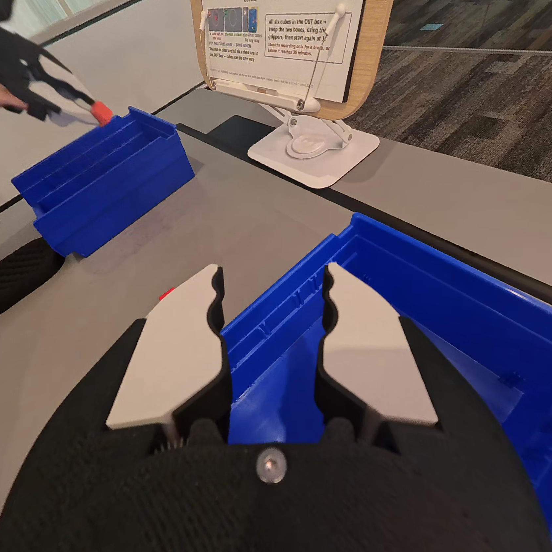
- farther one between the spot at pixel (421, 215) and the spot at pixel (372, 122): spot at pixel (372, 122)
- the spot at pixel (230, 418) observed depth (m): 0.277
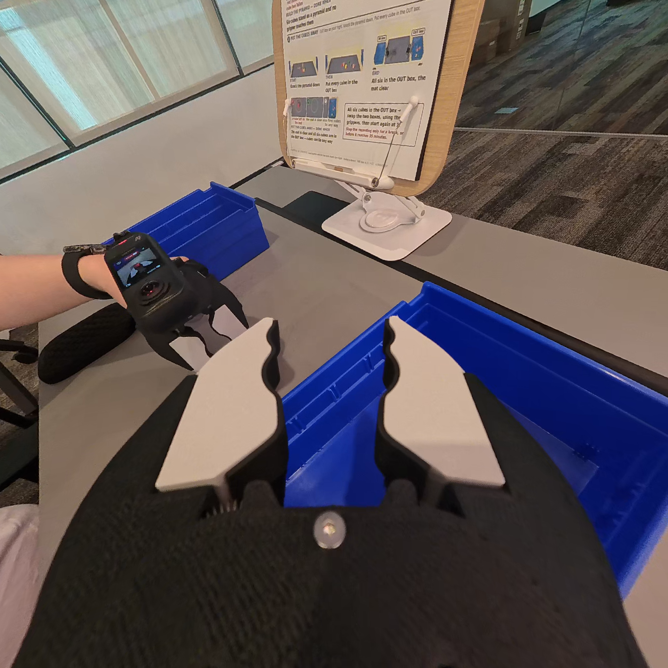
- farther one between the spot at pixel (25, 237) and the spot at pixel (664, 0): spot at pixel (664, 0)
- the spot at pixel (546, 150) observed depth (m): 1.949
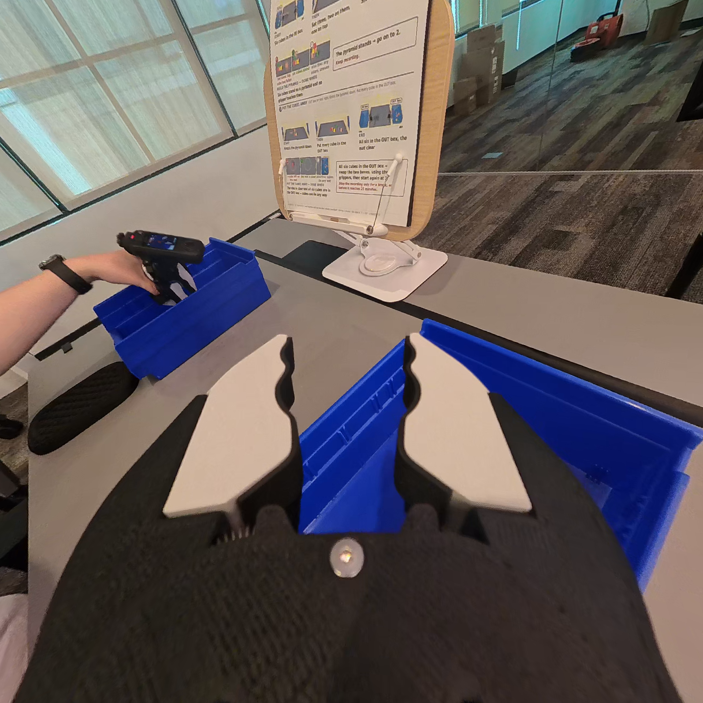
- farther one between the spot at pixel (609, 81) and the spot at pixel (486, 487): spot at pixel (609, 81)
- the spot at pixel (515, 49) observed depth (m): 4.481
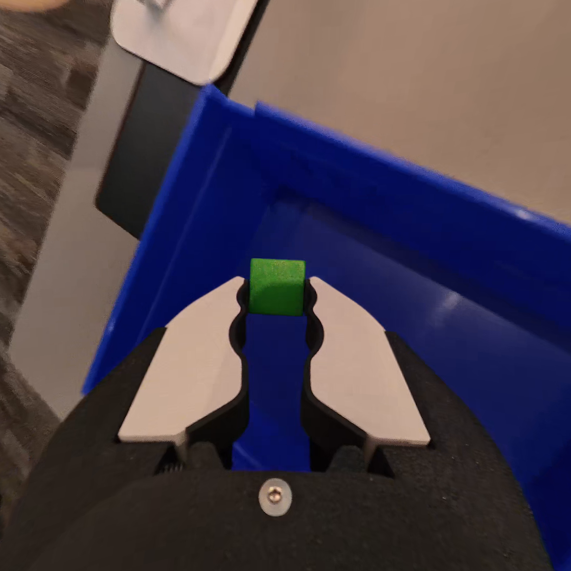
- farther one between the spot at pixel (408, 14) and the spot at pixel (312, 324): spot at pixel (408, 14)
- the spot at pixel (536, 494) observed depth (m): 0.176
